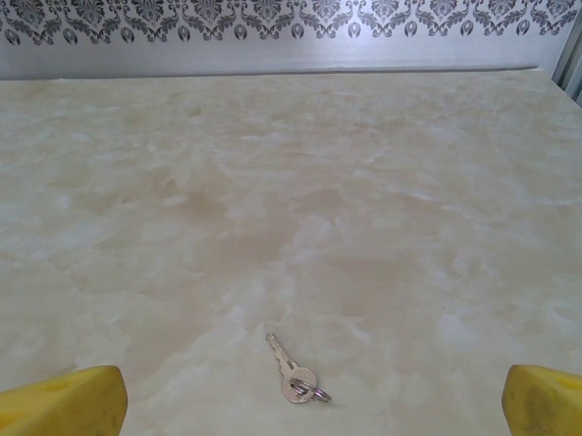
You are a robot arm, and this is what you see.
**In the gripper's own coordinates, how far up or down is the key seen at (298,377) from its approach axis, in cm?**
6.5 down

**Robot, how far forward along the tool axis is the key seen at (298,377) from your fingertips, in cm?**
6.7

